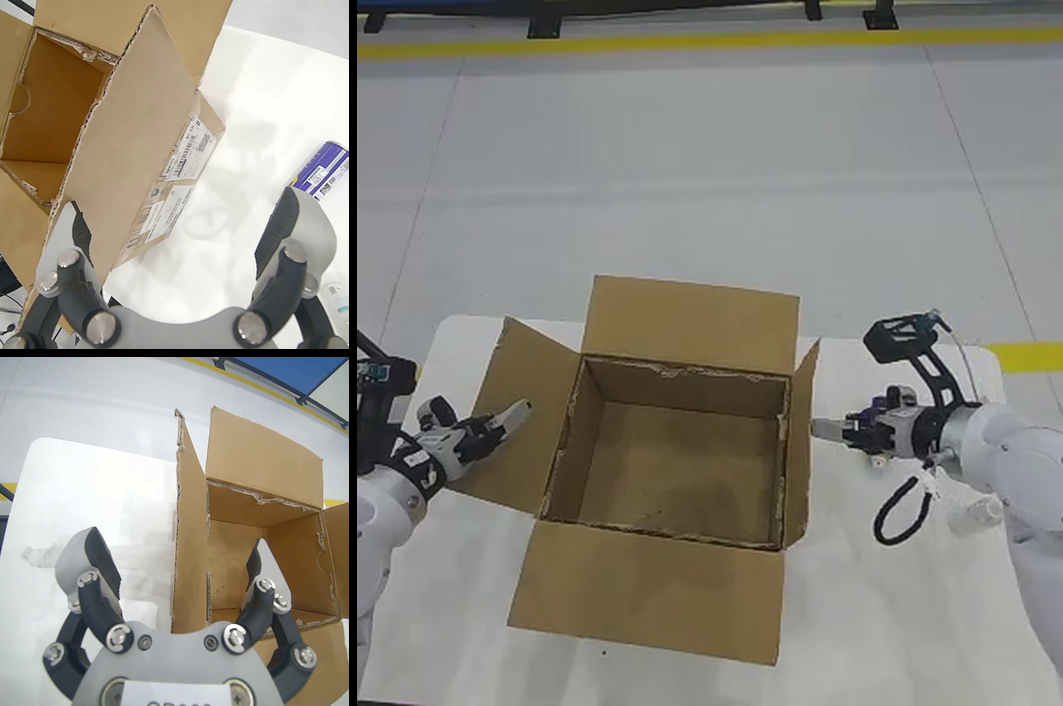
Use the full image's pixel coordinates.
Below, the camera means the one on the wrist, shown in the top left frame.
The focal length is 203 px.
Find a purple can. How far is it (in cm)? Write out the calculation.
Pixel: (327, 166)
Edge pixels: (310, 158), (335, 181)
Size in pixels = sqrt((335 - 310)**2 + (181 - 158)**2) = 34 px
Real size ~ 4.3 cm
Distance = focal length * real size / size in pixels = 203 * 4.3 / 34 = 25.7 cm
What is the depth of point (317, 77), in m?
0.295
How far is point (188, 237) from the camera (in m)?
0.380
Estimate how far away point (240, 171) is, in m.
0.342
